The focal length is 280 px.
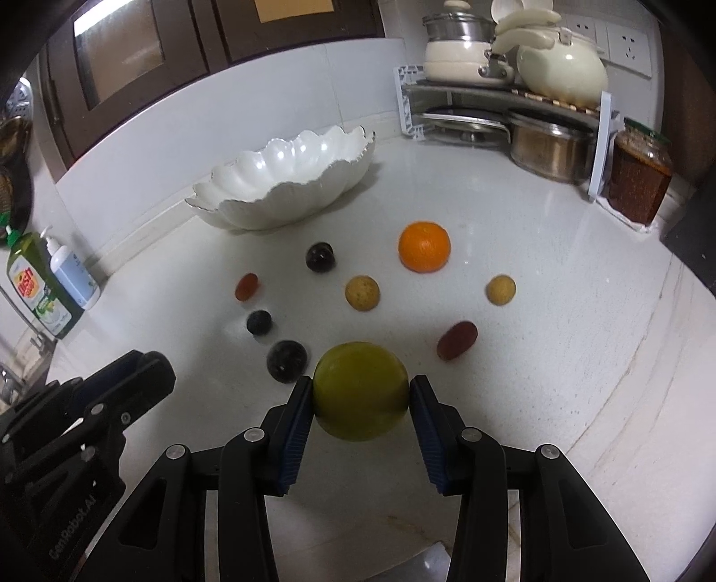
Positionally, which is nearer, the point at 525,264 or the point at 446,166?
the point at 525,264

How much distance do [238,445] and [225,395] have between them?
0.430ft

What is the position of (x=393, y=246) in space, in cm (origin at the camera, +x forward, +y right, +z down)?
(26.0, 3.0, -5.8)

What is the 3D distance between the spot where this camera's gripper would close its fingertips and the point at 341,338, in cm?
7.3

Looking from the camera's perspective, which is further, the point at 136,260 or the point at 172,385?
the point at 136,260

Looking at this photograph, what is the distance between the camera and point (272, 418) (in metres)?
0.088

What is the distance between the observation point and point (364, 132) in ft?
1.181

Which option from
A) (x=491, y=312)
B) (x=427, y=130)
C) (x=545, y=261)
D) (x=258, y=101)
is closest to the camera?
(x=491, y=312)

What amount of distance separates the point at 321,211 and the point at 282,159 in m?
0.198

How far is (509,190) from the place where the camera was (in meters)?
0.308

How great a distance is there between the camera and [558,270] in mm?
204

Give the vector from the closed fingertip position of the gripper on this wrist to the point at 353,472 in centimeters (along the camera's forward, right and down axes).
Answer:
(0.5, -0.6, 5.6)

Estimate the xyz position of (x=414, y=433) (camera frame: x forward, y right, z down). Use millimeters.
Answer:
(145, 30, 72)

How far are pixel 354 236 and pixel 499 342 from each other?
180 millimetres

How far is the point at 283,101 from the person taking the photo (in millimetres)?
395

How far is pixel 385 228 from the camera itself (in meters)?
0.284

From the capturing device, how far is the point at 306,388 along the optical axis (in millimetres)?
109

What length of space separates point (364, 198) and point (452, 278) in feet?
0.594

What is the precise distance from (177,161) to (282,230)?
298mm

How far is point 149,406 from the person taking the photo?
0.092 metres

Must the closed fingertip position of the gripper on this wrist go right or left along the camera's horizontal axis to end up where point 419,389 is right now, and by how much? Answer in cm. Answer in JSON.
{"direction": "right", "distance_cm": 2.2}

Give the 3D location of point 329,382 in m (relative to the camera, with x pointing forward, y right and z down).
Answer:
(0.106, -0.013, 0.030)

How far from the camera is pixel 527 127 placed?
28.6cm

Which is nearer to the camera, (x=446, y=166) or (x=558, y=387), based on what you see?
(x=558, y=387)

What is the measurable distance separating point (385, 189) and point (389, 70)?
0.361 m

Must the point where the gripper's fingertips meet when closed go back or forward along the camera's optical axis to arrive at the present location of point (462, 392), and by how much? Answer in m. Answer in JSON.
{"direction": "forward", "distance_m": 0.026}

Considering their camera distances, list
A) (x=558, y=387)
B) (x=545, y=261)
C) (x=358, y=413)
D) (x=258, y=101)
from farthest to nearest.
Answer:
1. (x=258, y=101)
2. (x=545, y=261)
3. (x=558, y=387)
4. (x=358, y=413)
